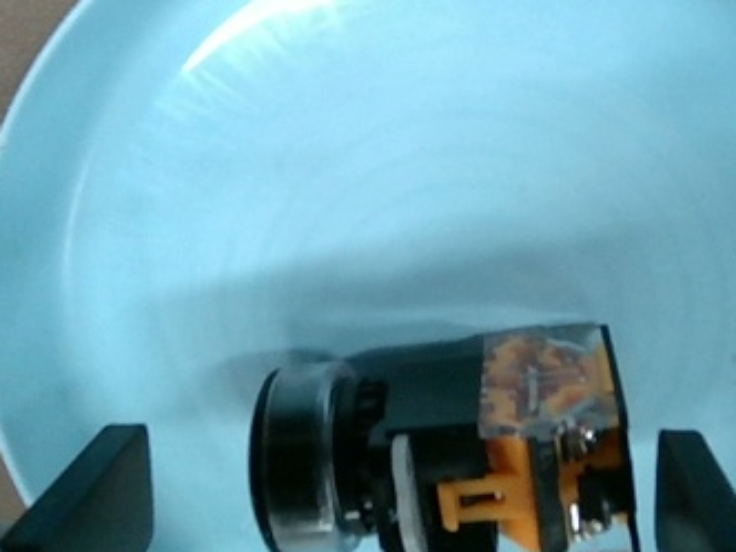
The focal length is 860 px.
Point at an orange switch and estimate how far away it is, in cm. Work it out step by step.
Pixel: (451, 473)
Opposite edges: (252, 485), (626, 438)
Span in pixels = sqrt((626 - 252)**2 + (485 - 438)**2) = 377 px
True span ~ 6.4 cm
Distance from the camera = focal length * true span / span in pixels = 860 * 6.4 / 377 = 14.6 cm
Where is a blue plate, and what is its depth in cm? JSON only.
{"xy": [473, 54], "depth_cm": 15.7}
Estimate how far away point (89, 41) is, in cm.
14.9
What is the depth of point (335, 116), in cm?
16.2
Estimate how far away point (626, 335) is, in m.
0.170
